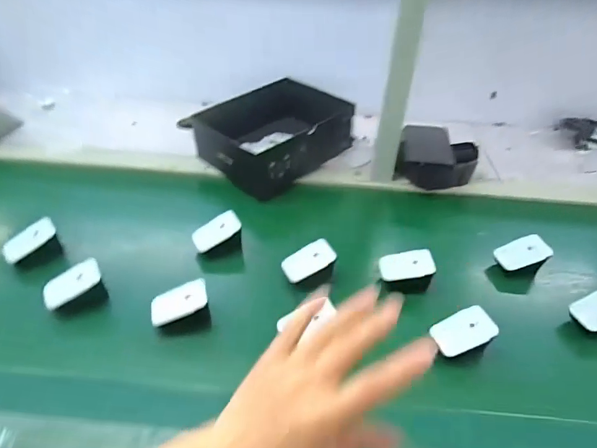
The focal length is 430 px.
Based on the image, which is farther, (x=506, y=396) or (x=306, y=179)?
(x=306, y=179)

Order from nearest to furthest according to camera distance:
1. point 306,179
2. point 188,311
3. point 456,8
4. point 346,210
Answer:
point 188,311 → point 306,179 → point 346,210 → point 456,8

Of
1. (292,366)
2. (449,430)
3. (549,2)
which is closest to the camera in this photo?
(292,366)

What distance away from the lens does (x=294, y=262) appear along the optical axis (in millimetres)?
574

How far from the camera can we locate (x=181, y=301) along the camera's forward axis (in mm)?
506

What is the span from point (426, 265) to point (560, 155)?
1.850 feet

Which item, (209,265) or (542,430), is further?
(209,265)

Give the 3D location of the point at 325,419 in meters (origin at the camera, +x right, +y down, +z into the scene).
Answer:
(0.015, 0.109, 0.237)

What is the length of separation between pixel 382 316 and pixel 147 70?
1149 mm

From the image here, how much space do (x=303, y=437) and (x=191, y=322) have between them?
319mm

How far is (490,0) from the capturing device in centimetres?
125.9

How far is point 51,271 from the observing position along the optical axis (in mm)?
637

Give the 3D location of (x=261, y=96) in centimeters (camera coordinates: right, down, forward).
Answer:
(-7.2, -24.6, 82.0)

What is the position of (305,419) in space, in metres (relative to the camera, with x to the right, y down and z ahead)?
(0.004, 0.108, 0.236)

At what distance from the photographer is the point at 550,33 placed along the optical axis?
120.6cm

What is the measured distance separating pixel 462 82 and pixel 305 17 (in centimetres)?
54.6

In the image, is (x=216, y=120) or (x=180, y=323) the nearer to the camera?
(x=180, y=323)

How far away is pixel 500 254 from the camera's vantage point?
61.8 cm

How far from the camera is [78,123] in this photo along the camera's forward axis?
3.314ft

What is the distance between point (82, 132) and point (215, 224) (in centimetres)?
60.5

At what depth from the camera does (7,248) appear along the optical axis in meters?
0.573

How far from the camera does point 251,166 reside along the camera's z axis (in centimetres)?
69.8

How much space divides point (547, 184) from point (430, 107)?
63.2 centimetres
